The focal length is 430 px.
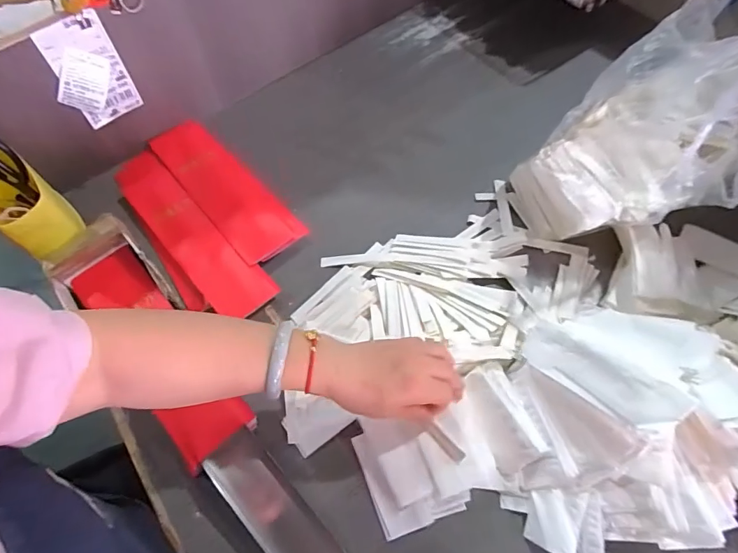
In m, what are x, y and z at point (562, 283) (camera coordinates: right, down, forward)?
(0.221, 0.009, 0.526)

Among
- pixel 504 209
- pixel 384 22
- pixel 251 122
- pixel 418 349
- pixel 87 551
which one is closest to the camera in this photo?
pixel 87 551

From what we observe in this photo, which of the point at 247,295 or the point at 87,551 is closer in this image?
the point at 87,551

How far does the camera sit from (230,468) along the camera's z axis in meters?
0.414

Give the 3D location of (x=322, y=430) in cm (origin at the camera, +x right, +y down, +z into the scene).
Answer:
(-5.0, 16.1, 44.8)

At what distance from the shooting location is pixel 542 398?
438 mm

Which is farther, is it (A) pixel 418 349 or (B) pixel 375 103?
(B) pixel 375 103

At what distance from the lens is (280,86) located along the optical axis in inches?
27.01

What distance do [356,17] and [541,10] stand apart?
0.295m

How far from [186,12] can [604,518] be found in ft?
2.387

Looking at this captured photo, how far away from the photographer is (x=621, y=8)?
0.694 metres

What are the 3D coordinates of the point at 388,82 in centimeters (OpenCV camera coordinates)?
(2.8, -30.4, 69.3)

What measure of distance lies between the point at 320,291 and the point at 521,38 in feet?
1.797

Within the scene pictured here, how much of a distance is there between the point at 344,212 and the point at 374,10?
415 millimetres

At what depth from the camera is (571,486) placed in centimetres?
40.4

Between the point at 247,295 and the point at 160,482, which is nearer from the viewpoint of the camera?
the point at 160,482

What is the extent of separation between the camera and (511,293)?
498mm

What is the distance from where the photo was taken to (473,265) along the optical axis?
1.719 ft

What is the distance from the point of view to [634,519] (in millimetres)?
390

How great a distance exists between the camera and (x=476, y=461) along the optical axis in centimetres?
41.3

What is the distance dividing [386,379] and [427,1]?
71.3cm

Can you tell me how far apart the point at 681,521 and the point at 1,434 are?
0.497m

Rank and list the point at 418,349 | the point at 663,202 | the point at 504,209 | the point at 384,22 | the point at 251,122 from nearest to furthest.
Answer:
the point at 418,349
the point at 663,202
the point at 504,209
the point at 251,122
the point at 384,22
